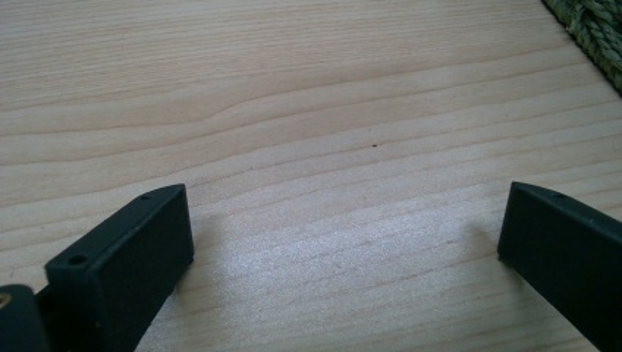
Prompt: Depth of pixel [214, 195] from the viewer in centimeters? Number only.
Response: 10.9

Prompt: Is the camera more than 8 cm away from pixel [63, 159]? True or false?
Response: true

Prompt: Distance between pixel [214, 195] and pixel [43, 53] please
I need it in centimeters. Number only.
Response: 10.3

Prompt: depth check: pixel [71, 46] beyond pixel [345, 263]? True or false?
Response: true

